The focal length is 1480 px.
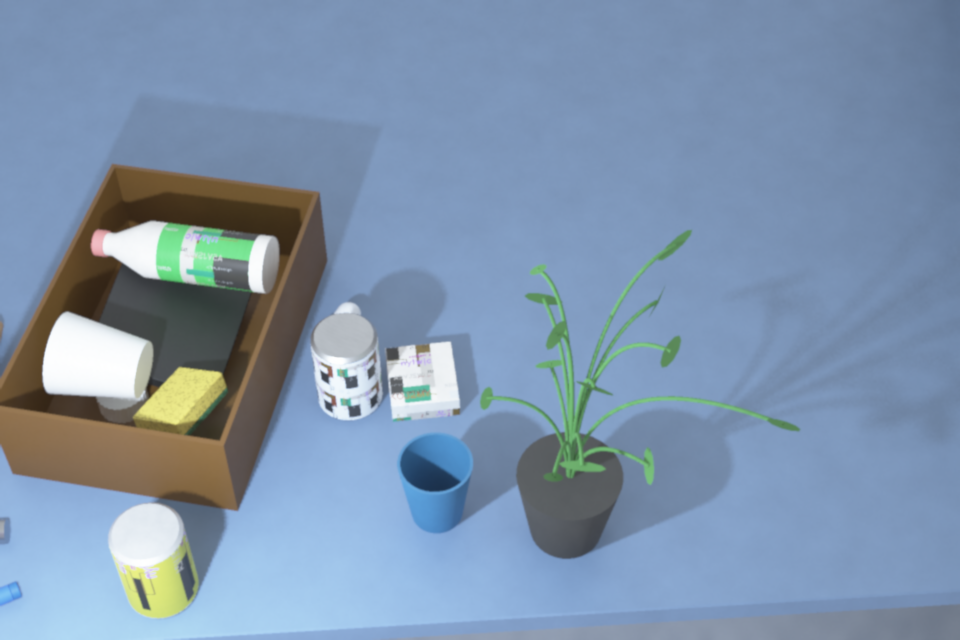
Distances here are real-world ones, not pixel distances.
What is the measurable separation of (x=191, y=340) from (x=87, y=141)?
44.0 centimetres

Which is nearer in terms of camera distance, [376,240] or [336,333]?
[336,333]

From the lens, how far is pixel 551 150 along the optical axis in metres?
1.989

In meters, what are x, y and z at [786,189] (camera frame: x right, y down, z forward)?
(0.400, -0.171, 1.939)

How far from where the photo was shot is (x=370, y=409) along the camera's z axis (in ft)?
5.540

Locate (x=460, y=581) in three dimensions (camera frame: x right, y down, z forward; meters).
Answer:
(-0.020, 0.274, 1.555)

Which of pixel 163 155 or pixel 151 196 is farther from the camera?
pixel 163 155

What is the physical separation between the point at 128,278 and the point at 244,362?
0.166m

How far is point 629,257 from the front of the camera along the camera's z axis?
1.860 m

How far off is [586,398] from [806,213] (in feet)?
2.060

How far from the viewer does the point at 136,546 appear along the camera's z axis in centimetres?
145.5

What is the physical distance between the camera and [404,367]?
67.15 inches

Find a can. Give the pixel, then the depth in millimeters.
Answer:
(347,366), 1615 millimeters

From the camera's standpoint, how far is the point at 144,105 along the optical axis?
2050 mm

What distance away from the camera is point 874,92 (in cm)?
206.6

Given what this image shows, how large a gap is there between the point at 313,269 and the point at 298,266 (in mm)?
73

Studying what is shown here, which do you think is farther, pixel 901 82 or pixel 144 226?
pixel 901 82

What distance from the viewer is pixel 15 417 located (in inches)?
61.29

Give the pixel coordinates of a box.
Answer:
(422, 381)
